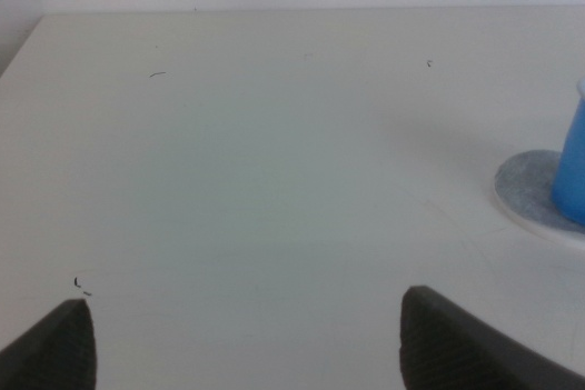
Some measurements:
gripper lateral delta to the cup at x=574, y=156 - right: 187 mm
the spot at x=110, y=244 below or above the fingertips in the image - above
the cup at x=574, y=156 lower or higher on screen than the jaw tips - higher
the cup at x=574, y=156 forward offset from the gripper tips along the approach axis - 172 mm
